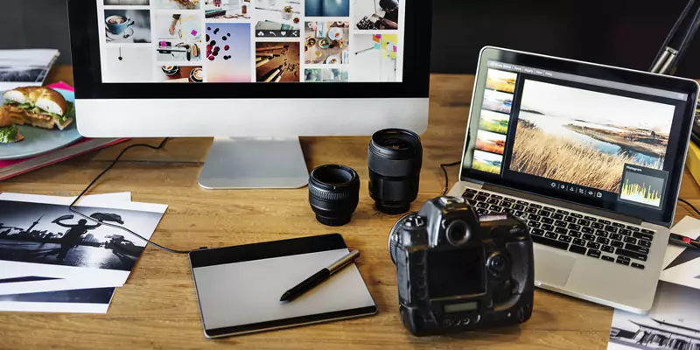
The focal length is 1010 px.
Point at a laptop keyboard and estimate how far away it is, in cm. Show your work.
Pixel: (570, 228)
Endpoints: (462, 195), (647, 253)
Size in the image = √((647 - 462)² + (253 - 195)²) = 194 px
True size ≈ 25.2 cm
Distance = focal length · true size / size in the image = 1010 · 25.2 / 194 = 131.2 cm
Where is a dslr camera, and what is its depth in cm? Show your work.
Pixel: (460, 269)
Endpoints: (388, 249), (534, 288)
Size in the image = √((534 - 388)² + (288 - 249)²) = 151 px
True size ≈ 17.0 cm
Distance = focal length · true size / size in the image = 1010 · 17.0 / 151 = 113.7 cm
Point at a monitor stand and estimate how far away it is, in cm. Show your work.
Pixel: (254, 164)
Endpoints: (202, 167), (305, 162)
Size in the image = √((305 - 202)² + (167 - 162)²) = 103 px
True size ≈ 15.4 cm
Distance = focal length · true size / size in the image = 1010 · 15.4 / 103 = 151.0 cm
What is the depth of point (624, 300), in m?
1.203
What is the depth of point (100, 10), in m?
1.372
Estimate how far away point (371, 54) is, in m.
1.418
